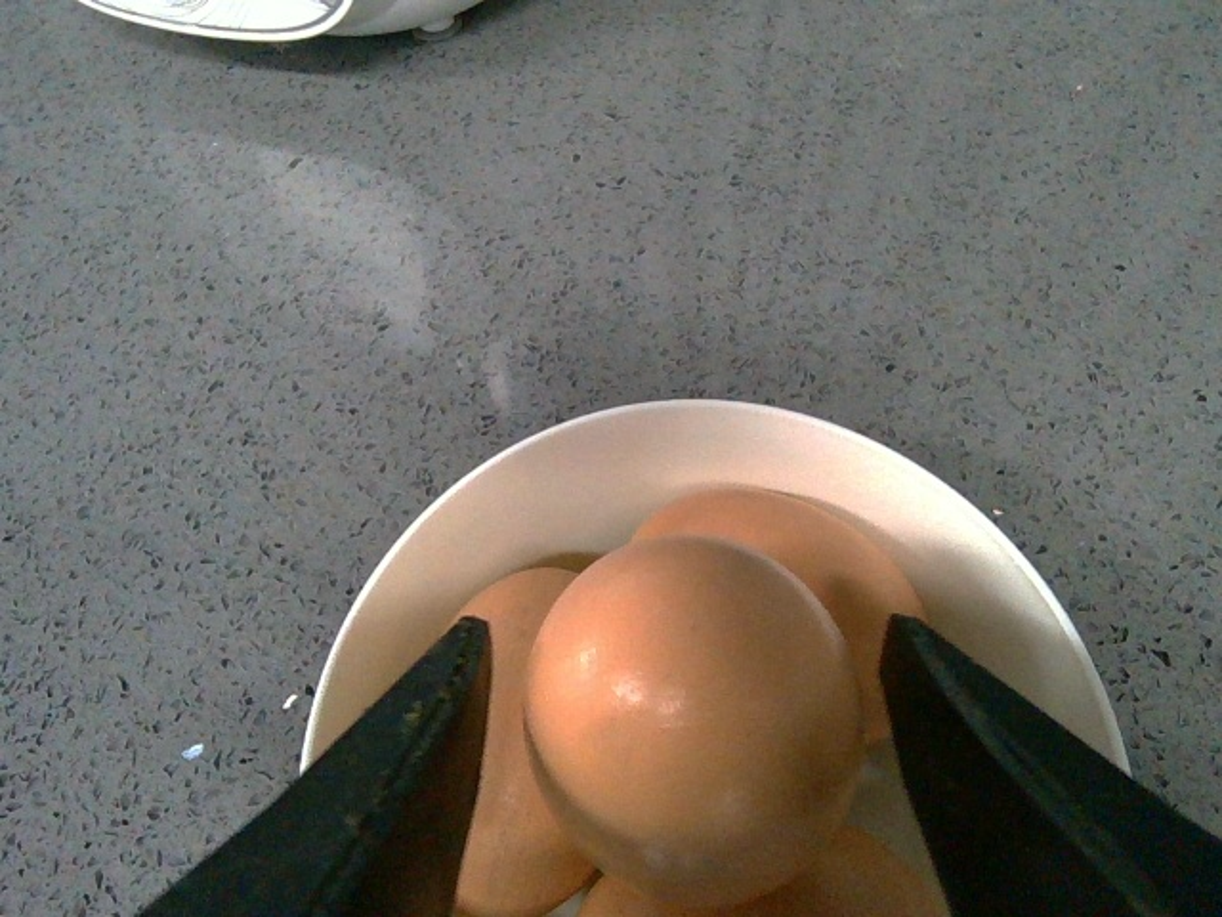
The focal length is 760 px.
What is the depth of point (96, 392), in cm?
21.0
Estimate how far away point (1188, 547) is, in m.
0.162
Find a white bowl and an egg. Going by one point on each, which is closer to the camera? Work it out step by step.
White bowl: at (569, 488), depth ≈ 13.6 cm
Egg: at (694, 707), depth ≈ 7.5 cm
Compare the depths: 7.5 < 13.6
Answer: egg
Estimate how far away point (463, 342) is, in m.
0.206
